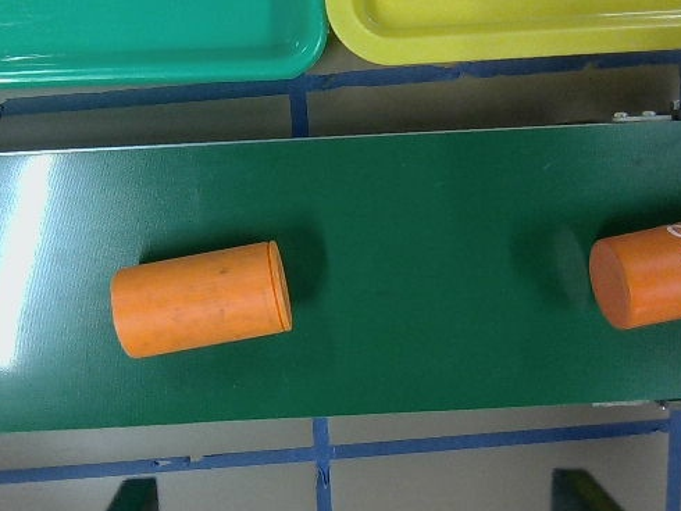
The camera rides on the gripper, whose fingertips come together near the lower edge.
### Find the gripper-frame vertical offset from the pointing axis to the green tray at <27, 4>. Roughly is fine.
Go 18 centimeters up.

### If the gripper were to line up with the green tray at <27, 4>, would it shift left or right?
The green tray at <27, 4>? left.

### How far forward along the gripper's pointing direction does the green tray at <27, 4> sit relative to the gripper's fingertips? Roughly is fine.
23 centimeters from the fingertips.

